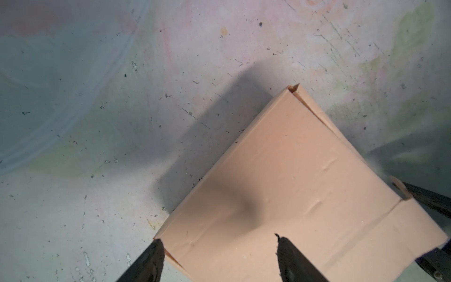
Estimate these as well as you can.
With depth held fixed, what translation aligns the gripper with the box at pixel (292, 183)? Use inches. 1.9 inches right, 0.8 inches up.
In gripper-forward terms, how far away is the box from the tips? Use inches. 0.9 inches.
